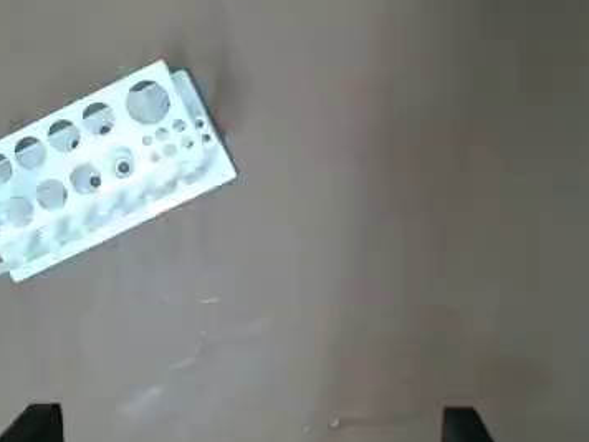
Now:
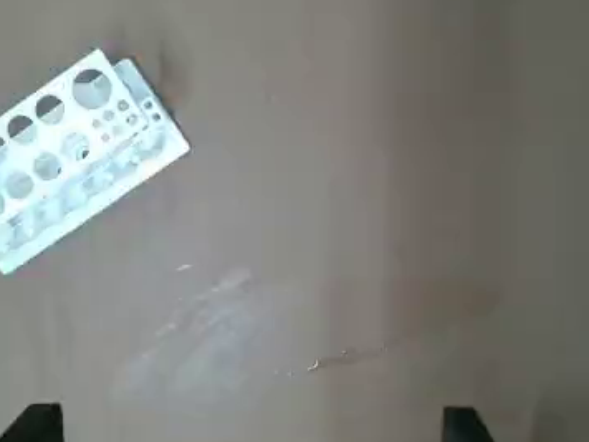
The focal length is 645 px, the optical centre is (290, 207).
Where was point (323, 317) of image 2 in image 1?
[349, 373]
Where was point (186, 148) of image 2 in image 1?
[232, 174]
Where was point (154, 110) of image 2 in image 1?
[205, 129]
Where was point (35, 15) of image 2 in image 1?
[90, 12]
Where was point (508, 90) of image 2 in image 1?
[581, 162]
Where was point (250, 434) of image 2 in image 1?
out of view
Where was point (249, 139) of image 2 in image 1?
[298, 175]
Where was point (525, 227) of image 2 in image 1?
[577, 308]
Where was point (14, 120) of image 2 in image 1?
[56, 123]
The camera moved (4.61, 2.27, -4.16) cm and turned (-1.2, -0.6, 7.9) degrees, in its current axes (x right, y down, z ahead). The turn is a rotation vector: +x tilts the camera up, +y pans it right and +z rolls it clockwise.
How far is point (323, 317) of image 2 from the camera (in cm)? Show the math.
Same point in image 1: (349, 373)
Lens distortion: small
With the camera's turn undone = (349, 373) rotated by (1.2, 0.6, -7.9) degrees = (377, 349)
Parallax in x = 377 − 323 = 54 px
Pixels from centre = 377 − 290 = 87 px
Depth = (focal length × move right − pixels from centre × move ahead) ÷ parallax = (645 × 4.61 − 87 × (-4.16)) ÷ 54 = (2973.45 − (-361.92)) ÷ 54 = 3335.37 ÷ 54 = 61.8 cm
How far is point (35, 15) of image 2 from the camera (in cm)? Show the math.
Same point in image 1: (90, 12)
Lens distortion: small
With the camera's turn undone = (90, 12) rotated by (1.2, 0.6, -7.9) degrees = (70, 27)
Parallax in x = 70 − 35 = 35 px
Pixels from centre = 70 − 290 = -220 px
Depth = (focal length × move right − pixels from centre × move ahead) ÷ parallax = (645 × 4.61 − (-220) × (-4.16)) ÷ 35 = (2973.45 − 915.2) ÷ 35 = 2058.25 ÷ 35 = 58.8 cm
